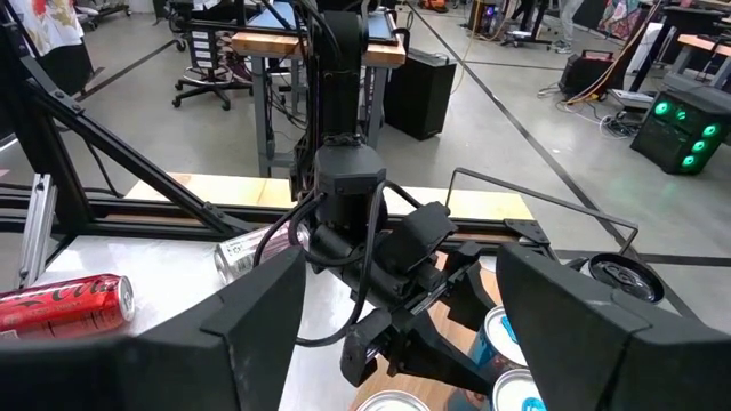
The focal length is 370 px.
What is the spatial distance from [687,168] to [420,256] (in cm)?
347.6

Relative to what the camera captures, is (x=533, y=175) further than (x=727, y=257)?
Yes

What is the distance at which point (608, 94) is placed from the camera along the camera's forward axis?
12.865 ft

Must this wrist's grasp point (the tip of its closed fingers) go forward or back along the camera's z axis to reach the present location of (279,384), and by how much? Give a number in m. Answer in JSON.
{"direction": "back", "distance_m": 0.027}

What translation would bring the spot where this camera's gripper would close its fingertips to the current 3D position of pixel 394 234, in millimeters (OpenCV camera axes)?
(15, 6, 197)

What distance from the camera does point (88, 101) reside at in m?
3.067

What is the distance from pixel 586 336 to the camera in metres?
0.072

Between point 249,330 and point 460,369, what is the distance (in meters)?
0.251

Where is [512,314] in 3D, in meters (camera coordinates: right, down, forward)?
(0.040, 0.029, 0.099)

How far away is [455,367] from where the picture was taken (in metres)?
0.275

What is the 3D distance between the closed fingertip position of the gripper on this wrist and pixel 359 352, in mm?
176

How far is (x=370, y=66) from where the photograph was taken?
5.771 ft

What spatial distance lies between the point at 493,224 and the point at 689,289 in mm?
1786

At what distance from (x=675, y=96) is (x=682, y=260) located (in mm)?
1630

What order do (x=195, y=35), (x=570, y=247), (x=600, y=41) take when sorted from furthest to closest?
(x=600, y=41) > (x=570, y=247) > (x=195, y=35)

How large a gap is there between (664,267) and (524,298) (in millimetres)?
2357

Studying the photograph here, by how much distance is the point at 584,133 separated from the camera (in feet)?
11.007

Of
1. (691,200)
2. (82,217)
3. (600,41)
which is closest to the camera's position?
(82,217)

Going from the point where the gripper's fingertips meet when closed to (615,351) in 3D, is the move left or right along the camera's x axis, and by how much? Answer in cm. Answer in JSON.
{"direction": "right", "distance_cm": 3.4}

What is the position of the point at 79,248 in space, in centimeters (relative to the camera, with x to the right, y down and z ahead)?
(-41.9, 6.3, 54.0)

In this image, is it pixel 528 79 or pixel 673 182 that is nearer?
pixel 673 182

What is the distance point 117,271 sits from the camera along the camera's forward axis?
0.512 meters

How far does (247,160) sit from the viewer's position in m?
2.454

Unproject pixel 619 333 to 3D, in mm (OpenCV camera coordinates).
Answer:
(45, 23, 64)

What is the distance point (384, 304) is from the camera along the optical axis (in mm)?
320

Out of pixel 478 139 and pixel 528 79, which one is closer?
pixel 478 139

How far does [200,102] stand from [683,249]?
358.6cm
